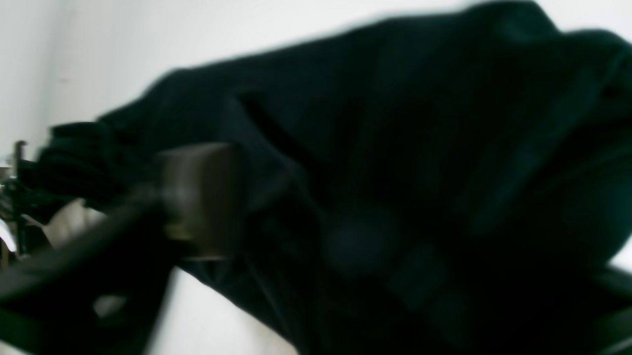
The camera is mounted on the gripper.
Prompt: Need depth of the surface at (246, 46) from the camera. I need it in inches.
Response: roughly 7.1 inches

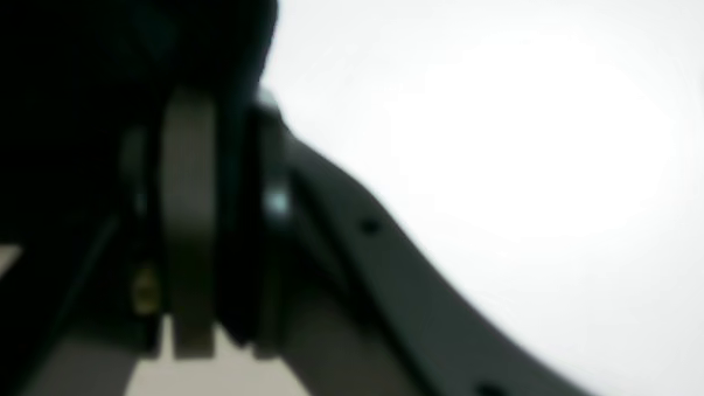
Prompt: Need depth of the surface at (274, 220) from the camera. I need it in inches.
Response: roughly 3.5 inches

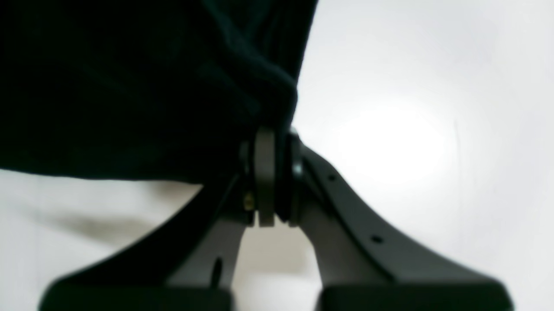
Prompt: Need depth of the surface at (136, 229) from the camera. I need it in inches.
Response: roughly 5.6 inches

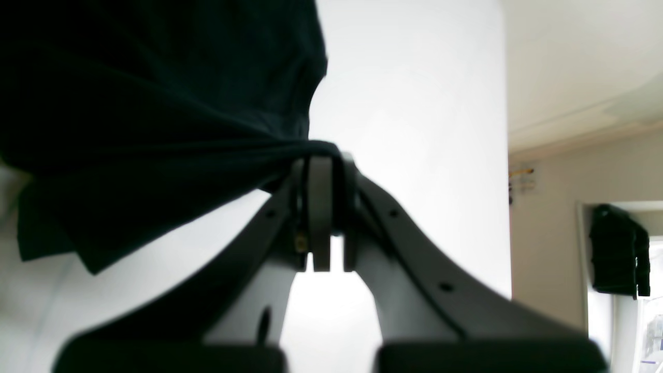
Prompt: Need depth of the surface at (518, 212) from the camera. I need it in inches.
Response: roughly 67.3 inches

